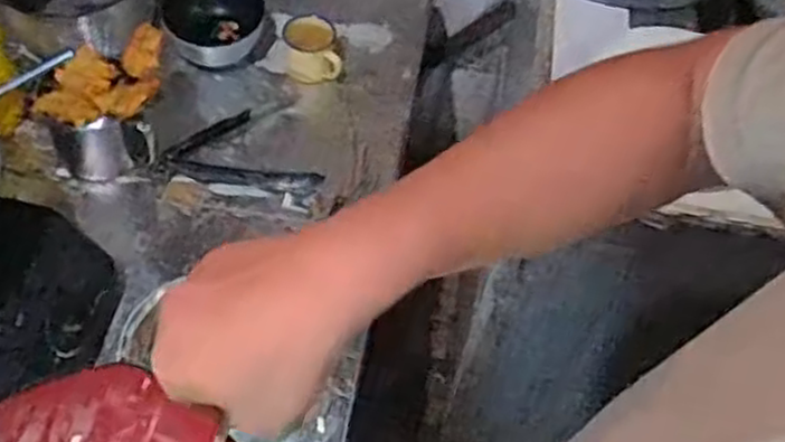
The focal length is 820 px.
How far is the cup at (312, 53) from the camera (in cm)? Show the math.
Edge pixels: (312, 15), (312, 84)
Actual size ≈ 10.1 cm
Size in the image = 84 − 15 = 69 px
Depth = focal length × actual size / size in the image = 820 × 10.1 / 69 = 120.0 cm
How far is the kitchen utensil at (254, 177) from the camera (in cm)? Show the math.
Edge pixels: (165, 167), (323, 182)
Actual size ≈ 20.9 cm
Size in the image = √((323 − 165)² + (182 − 167)²) = 159 px
Depth = focal length × actual size / size in the image = 820 × 20.9 / 159 = 107.8 cm
